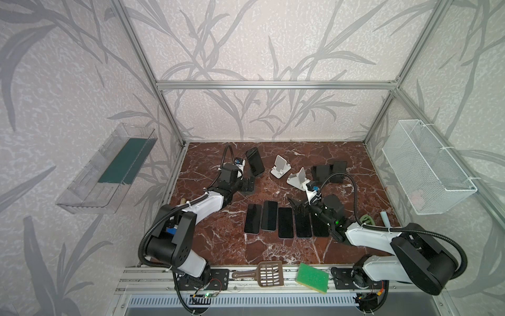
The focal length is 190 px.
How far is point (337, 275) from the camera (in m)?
0.762
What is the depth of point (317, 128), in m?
1.231
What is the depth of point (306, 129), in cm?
123.5
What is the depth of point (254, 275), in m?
0.754
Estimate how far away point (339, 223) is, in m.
0.697
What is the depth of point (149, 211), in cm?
95.1
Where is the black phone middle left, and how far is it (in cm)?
(253, 211), 94.5 cm
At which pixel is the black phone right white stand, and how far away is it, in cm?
(319, 225), 74.0 cm
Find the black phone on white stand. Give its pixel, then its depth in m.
(270, 207), 0.964 m
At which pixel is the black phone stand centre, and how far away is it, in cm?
(320, 173), 100.5 cm
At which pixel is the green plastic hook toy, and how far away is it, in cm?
(365, 219), 91.2 cm
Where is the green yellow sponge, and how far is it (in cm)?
(315, 278), 74.0 cm
